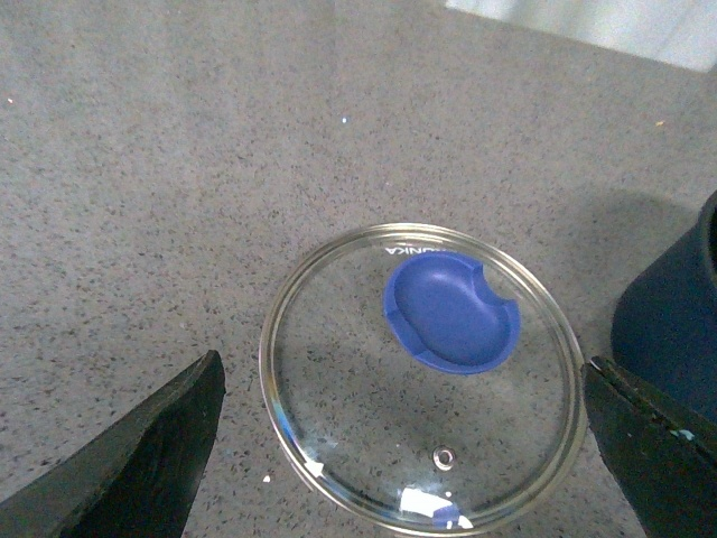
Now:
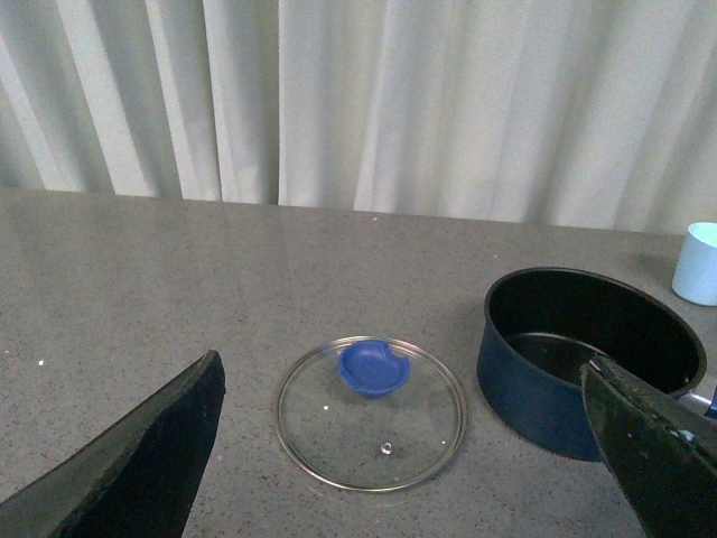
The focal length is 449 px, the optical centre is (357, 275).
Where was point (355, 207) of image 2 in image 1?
[449, 3]
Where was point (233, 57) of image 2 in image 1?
out of view
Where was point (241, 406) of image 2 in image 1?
[214, 311]
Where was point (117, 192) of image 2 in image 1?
out of view
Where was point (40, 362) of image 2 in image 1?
out of view
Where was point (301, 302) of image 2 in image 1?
[343, 143]
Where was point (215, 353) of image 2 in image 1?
on the gripper
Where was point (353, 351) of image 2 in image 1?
[417, 269]
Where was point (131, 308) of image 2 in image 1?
[83, 108]
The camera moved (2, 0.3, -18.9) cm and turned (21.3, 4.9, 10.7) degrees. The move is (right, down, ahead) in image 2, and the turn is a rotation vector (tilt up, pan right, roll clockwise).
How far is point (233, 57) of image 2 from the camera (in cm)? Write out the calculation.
In image 1: out of view, so can't triangulate
Depth by eye ≈ 62.5 cm
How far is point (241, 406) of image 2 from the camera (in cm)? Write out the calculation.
In image 1: (214, 311)
Lens distortion: small
Corrected for the turn = (214, 311) rotated by (-21.3, -4.9, -10.7) degrees = (178, 532)
Shift in y = 532 - 406 = 126 px
Pixels from centre = 532 - 275 = 257 px
Depth = (focal length × move down - pixels from centre × move ahead) / shift = (449 × 0.3 - 257 × (-18.9)) / 126 = (134.7 - (-4857.3)) / 126 = 4992 / 126 = 39.6 cm
